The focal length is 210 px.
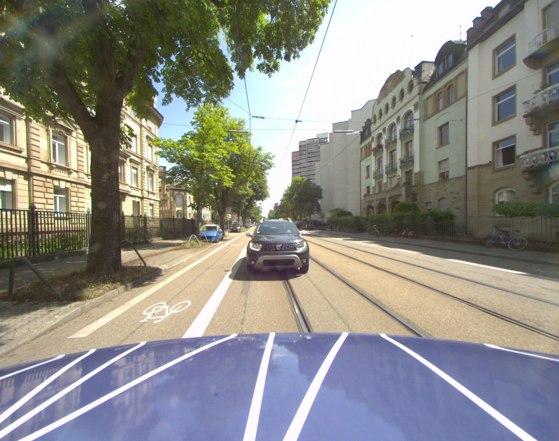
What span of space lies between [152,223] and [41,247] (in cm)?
838

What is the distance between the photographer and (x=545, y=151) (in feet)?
42.1

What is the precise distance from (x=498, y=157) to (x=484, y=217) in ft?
15.1

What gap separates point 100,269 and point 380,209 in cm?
3319

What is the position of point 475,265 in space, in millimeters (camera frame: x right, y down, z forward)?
(7029, 1641, 7952)

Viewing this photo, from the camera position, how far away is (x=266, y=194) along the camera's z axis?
157ft

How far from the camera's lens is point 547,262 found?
316 inches

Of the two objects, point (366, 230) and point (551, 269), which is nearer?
point (551, 269)

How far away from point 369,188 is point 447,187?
52.2 feet

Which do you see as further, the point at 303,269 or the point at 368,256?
the point at 368,256

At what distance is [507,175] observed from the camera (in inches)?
634

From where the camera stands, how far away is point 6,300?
389 cm

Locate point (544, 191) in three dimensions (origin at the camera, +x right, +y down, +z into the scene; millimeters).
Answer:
(16222, -1783, 13826)

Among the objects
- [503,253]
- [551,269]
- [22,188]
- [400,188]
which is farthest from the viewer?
[400,188]

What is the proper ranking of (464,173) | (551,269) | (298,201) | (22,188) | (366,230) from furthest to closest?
1. (298,201)
2. (366,230)
3. (464,173)
4. (22,188)
5. (551,269)

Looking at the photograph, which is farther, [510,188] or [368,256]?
[510,188]

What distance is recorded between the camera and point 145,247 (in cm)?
1349

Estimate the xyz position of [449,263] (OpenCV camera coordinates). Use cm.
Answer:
(642, 165, 837)

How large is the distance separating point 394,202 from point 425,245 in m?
13.9

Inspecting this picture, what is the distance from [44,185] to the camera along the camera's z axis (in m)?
13.5

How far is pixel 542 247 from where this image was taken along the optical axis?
32.5 feet

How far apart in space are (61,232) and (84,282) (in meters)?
5.79

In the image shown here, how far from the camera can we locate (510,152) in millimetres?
18967
